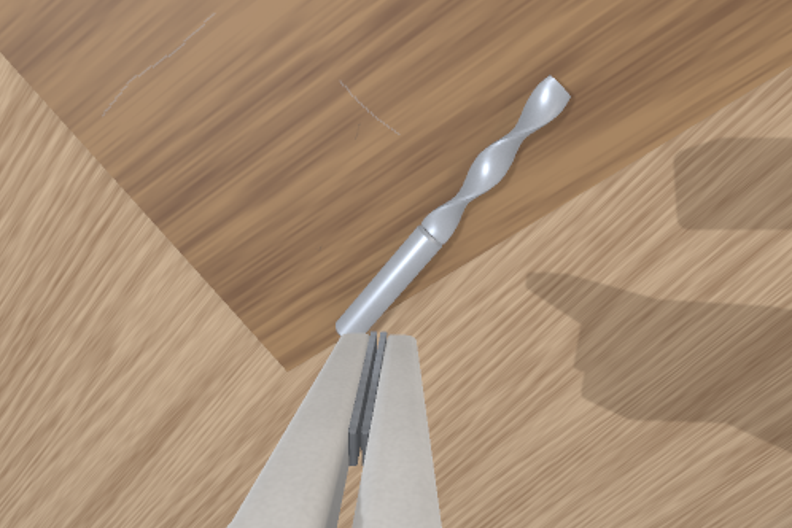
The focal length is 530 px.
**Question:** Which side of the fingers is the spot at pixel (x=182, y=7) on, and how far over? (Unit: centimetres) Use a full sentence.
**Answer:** The left/right displacement of the spot at pixel (x=182, y=7) relative to the tool tip is 7.4 centimeters to the left.

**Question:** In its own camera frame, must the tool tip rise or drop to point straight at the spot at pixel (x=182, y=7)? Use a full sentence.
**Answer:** In the gripper's camera frame, the direction toward the spot at pixel (x=182, y=7) is up.

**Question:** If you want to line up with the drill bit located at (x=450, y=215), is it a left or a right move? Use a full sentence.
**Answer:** Relative to my fingers, the drill bit located at (x=450, y=215) is on my right.

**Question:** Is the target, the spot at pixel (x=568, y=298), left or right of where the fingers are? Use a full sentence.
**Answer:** The spot at pixel (x=568, y=298) lies to the gripper's right.

